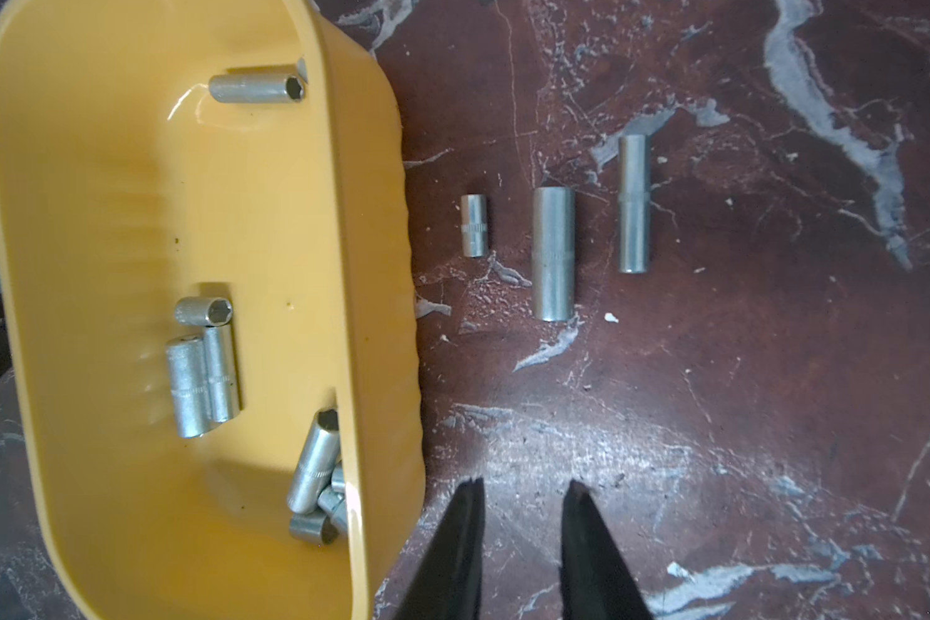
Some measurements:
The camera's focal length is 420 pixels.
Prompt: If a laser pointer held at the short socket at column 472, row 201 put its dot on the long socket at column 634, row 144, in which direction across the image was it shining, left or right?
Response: right

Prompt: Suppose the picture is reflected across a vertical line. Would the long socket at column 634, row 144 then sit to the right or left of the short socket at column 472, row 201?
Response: left

